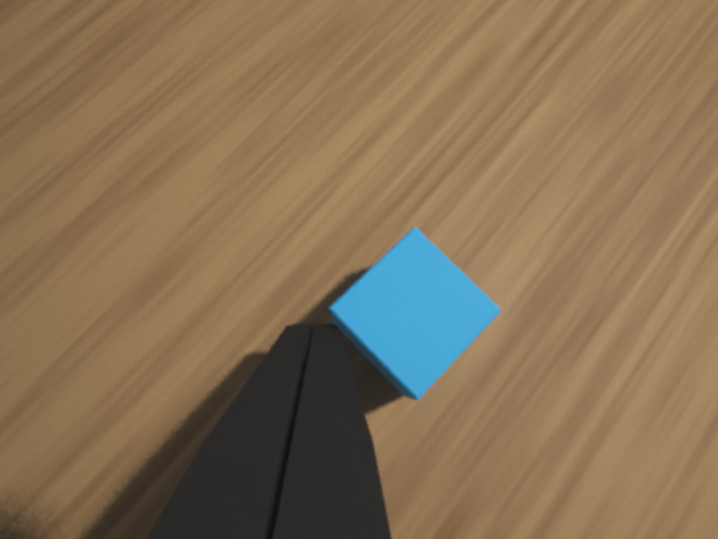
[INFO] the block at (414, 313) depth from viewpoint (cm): 15.6
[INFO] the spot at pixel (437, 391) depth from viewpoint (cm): 19.0
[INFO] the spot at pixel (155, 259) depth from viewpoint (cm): 20.1
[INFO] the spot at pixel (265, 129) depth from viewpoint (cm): 21.4
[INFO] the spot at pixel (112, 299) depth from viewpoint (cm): 19.7
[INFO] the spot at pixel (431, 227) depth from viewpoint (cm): 20.5
